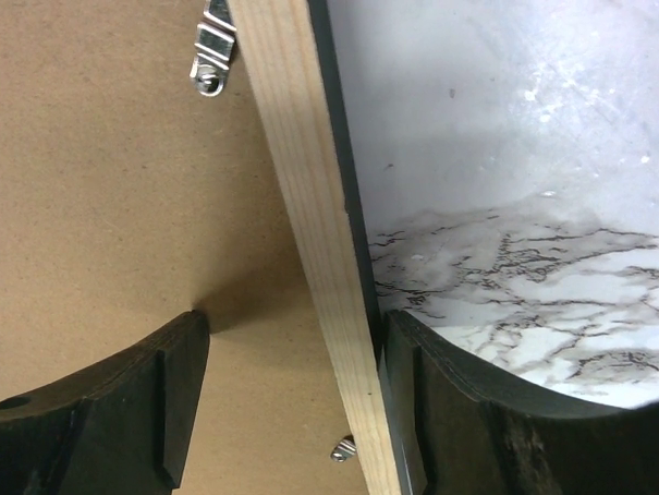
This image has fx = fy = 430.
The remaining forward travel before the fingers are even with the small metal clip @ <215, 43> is 2.6 cm.
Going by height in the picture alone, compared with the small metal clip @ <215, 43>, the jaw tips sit lower.
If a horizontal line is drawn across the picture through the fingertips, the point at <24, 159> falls above it.
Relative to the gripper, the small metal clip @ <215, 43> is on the left.
